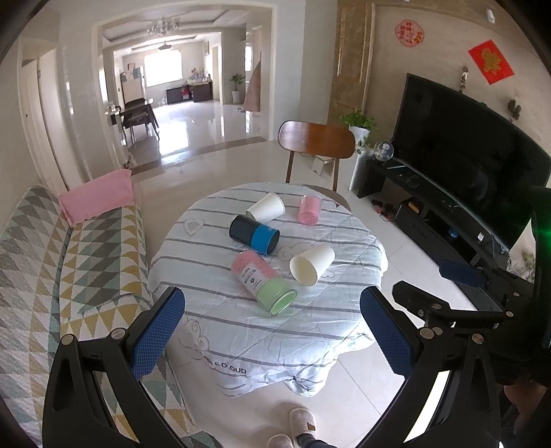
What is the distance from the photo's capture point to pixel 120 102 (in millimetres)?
3760

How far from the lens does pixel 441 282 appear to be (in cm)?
119.5

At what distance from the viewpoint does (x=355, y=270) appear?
1.546 feet

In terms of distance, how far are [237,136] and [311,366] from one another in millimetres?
3388

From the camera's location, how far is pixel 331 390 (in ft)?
2.536

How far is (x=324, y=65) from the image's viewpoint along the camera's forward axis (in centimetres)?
212.2

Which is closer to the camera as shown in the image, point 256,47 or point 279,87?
point 279,87

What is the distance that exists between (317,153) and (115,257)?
1.241m

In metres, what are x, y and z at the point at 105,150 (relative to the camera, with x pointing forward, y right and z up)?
(1.815, -1.958, 0.913)

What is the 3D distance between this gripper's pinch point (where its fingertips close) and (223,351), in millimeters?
296

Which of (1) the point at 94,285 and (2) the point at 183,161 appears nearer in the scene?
(1) the point at 94,285

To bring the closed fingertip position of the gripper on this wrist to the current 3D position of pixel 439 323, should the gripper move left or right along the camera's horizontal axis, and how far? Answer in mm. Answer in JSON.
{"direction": "right", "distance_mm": 100}

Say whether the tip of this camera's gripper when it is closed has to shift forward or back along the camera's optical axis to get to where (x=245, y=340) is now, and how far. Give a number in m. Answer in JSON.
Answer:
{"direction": "forward", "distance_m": 0.216}

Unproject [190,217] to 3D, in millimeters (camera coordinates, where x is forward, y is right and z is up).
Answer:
(589, -234, 28)

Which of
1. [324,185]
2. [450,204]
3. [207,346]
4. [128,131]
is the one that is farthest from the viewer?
[128,131]

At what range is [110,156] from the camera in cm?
190.2

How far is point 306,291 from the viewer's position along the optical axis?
43.0 cm

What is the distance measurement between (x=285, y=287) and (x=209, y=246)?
0.772 feet

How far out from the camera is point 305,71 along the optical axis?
2408 millimetres

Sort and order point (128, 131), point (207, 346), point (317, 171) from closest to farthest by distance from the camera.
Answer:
1. point (207, 346)
2. point (317, 171)
3. point (128, 131)

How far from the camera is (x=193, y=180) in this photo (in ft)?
7.088

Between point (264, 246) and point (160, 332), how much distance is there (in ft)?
1.288

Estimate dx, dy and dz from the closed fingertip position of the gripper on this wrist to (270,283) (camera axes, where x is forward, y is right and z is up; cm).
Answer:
(24.3, 0.0, -6.7)

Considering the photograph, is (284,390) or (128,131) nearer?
(284,390)

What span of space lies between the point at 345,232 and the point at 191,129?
3.998 m

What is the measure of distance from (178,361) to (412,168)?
2.197 meters

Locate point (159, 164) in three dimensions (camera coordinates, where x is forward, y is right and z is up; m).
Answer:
(2.500, -1.507, 0.843)
